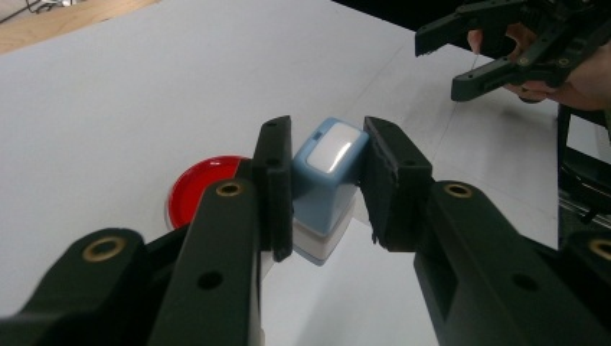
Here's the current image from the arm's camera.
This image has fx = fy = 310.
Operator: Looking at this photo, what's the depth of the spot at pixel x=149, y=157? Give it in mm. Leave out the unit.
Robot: 237
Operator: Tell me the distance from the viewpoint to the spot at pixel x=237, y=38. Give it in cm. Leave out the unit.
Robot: 37.0
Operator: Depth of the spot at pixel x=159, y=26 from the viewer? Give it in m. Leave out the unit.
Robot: 0.361
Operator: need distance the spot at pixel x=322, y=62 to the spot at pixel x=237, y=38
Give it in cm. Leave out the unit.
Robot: 10.6
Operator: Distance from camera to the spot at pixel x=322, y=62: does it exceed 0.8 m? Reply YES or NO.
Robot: NO
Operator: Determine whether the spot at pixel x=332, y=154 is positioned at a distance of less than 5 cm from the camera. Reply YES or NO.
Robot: NO
